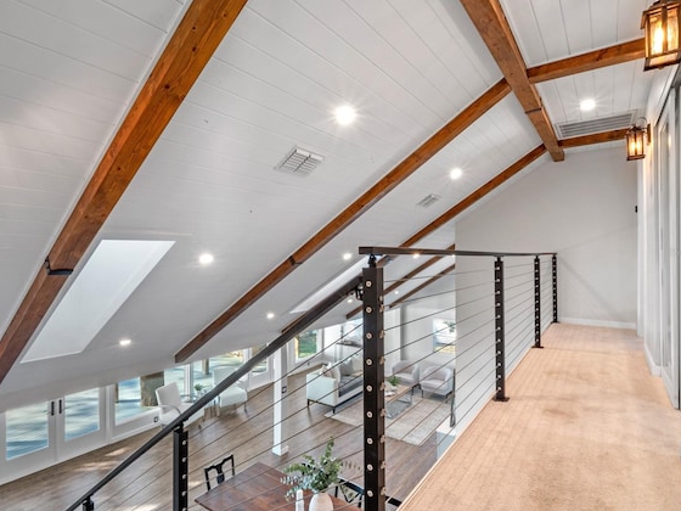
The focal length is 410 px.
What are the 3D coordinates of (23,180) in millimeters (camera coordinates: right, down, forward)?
(-1670, -395, 2087)

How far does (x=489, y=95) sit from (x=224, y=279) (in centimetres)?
313

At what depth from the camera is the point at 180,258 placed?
11.7 ft

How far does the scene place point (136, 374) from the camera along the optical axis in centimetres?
548

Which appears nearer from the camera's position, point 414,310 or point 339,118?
point 339,118

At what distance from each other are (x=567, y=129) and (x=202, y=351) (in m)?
5.70

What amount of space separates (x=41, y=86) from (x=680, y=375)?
12.0ft

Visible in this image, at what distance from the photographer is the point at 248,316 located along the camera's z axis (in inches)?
234

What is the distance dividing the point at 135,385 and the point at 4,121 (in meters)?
7.13

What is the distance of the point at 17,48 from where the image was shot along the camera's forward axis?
1.53 m

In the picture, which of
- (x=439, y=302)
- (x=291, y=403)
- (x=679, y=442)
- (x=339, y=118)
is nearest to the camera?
(x=679, y=442)

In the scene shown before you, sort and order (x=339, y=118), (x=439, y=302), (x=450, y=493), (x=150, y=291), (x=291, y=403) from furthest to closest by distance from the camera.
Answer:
1. (x=439, y=302)
2. (x=291, y=403)
3. (x=150, y=291)
4. (x=339, y=118)
5. (x=450, y=493)

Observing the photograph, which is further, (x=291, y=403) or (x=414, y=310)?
(x=414, y=310)

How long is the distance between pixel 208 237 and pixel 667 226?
136 inches

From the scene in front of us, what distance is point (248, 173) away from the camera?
115 inches

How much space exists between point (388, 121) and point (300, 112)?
2.68 feet

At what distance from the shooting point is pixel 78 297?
3.92m

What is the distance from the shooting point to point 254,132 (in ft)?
8.36

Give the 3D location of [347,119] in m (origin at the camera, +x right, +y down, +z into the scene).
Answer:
(0.04, -0.95, 2.84)

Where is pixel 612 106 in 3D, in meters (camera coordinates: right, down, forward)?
(2.72, -1.49, 4.18)

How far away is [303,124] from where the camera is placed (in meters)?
2.68

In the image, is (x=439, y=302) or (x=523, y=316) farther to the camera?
(x=439, y=302)

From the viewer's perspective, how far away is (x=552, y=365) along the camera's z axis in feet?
11.5
